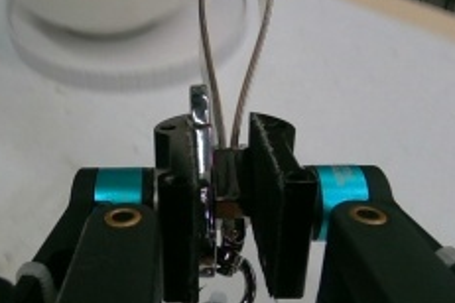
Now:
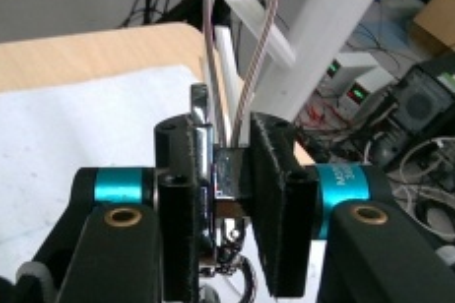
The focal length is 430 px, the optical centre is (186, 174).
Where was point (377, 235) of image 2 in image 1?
on the gripper
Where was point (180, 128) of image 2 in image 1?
on the gripper
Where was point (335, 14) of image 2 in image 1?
out of view
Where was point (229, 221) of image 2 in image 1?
moved
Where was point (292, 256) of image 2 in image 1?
on the gripper
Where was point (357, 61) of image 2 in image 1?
out of view
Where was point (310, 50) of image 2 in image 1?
out of view
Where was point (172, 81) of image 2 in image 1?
out of view
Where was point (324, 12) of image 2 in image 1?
out of view
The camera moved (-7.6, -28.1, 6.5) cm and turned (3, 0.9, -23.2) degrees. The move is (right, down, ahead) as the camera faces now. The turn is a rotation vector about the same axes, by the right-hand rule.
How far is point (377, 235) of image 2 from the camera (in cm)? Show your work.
In image 1: it moves with the camera, so can't triangulate
Depth ≈ 7.0 cm
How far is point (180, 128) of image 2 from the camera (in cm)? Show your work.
In image 1: it moves with the camera, so can't triangulate
Depth ≈ 11.5 cm
